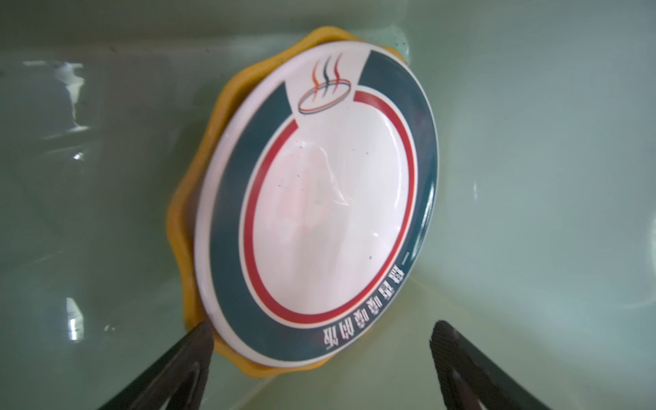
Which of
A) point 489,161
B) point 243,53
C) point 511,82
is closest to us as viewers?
point 243,53

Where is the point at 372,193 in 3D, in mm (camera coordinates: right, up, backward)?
(35, 5, -159)

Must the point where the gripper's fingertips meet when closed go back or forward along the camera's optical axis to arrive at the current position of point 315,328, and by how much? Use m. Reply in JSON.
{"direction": "forward", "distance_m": 0.055}

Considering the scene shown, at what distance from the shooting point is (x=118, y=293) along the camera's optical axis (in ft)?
0.340

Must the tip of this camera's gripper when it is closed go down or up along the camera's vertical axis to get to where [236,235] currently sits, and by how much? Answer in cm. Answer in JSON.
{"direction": "up", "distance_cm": 3.7}

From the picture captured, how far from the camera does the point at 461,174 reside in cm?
17.9

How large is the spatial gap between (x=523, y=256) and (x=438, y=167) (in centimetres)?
8.4

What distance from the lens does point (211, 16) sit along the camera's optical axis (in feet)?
0.326

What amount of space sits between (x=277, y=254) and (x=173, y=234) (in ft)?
0.169

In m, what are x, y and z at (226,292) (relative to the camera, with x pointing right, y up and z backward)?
(-0.043, -0.038, -0.101)

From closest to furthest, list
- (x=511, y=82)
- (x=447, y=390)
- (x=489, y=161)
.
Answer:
(x=447, y=390) → (x=511, y=82) → (x=489, y=161)

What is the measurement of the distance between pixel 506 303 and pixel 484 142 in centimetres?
12.3

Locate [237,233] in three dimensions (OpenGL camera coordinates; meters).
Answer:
(-0.037, -0.013, -0.100)

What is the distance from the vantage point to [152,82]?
0.306 feet

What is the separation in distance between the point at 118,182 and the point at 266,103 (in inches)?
2.71

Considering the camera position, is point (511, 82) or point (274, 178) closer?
point (274, 178)

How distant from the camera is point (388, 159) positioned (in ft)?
0.511

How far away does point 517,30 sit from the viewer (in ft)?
0.415

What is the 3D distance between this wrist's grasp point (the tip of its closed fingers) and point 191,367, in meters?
0.047

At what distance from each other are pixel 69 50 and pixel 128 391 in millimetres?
103

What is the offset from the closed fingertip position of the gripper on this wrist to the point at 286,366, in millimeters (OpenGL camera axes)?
(-21, -40, -41)

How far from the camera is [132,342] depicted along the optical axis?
0.112 m

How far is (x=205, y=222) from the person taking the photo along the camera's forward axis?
0.283 feet

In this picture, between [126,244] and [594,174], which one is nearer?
[126,244]

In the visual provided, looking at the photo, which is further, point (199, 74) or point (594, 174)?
point (594, 174)

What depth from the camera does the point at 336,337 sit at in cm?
15.8

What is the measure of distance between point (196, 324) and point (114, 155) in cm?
7.2
